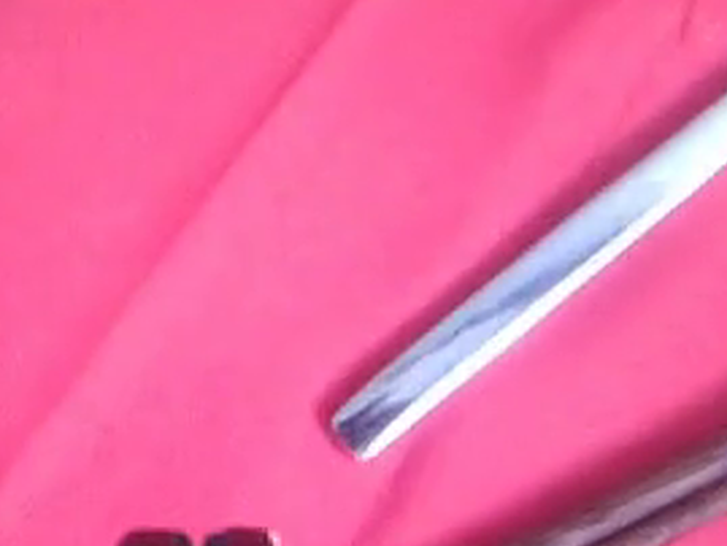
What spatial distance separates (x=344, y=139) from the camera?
245 millimetres

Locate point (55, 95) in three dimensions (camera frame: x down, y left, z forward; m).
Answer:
(-0.033, 0.057, 0.243)

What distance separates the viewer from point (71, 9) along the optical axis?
0.245 meters

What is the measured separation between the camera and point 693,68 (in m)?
0.252

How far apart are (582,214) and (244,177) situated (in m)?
0.061

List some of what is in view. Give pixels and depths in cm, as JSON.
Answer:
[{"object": "silver metal knife", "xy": [601, 228], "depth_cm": 24.5}]

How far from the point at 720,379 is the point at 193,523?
96 mm

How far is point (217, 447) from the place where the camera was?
0.237 m

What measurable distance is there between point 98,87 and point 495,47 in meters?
0.074

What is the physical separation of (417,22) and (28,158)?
76 millimetres

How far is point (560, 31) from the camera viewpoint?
0.822 ft

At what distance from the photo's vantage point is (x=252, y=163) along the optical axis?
24.4 centimetres

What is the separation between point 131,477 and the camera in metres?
0.236

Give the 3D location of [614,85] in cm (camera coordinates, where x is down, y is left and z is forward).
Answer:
(-3.4, -4.5, 25.0)

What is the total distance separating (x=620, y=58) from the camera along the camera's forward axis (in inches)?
9.87
